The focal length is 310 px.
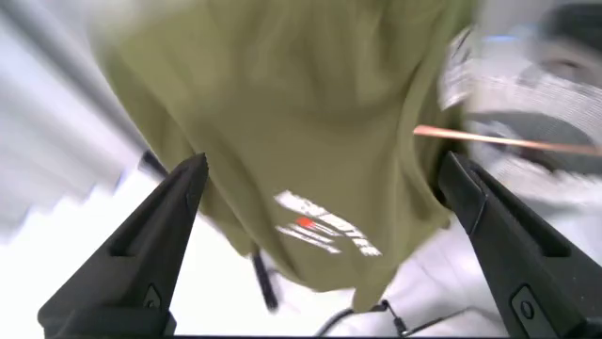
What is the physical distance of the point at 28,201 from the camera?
136.0 centimetres

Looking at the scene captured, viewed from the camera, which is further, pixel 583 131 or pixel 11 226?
pixel 11 226

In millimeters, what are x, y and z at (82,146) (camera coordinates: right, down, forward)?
(-937, -107, 1294)

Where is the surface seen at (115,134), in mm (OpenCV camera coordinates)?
(-785, -158, 1283)

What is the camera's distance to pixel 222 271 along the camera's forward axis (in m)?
1.22

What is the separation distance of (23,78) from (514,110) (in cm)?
160.8

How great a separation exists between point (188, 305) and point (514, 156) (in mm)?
1196

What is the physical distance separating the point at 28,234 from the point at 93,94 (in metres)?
0.91

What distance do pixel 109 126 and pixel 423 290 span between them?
4.507 feet

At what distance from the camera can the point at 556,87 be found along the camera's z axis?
871mm

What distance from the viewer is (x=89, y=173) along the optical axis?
4.570ft

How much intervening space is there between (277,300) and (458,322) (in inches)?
23.96

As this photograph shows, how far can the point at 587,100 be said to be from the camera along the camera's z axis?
84.8cm

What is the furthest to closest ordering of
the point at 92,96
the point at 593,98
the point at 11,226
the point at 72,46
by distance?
the point at 11,226, the point at 92,96, the point at 72,46, the point at 593,98

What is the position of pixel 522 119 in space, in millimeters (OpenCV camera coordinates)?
(754, -176, 1014)

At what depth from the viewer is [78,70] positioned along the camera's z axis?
988 millimetres

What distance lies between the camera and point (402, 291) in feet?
3.52

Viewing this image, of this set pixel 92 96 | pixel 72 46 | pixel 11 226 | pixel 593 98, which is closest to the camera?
pixel 593 98

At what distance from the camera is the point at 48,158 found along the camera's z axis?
4.091 feet

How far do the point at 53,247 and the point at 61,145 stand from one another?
519mm

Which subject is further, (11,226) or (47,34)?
(11,226)

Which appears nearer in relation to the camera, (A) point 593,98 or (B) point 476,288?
(A) point 593,98

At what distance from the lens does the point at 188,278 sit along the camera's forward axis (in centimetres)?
122.8
